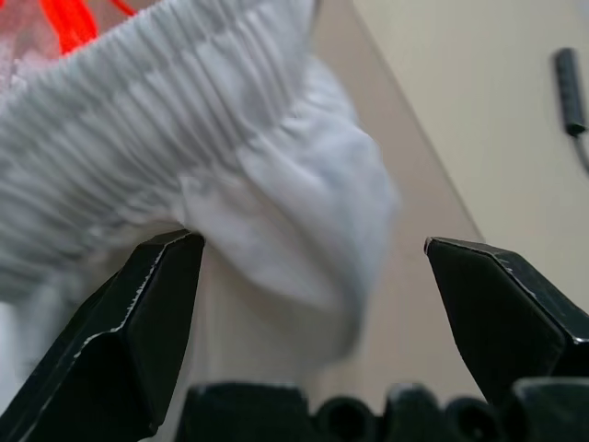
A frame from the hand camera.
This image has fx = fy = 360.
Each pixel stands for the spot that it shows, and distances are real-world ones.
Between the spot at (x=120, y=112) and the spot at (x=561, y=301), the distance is 8.9 centimeters.
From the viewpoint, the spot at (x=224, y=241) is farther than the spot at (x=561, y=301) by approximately 2.5 centimeters.
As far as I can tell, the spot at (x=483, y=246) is 8.6 centimeters from the camera.
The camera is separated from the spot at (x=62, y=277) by 8.2 centimeters.
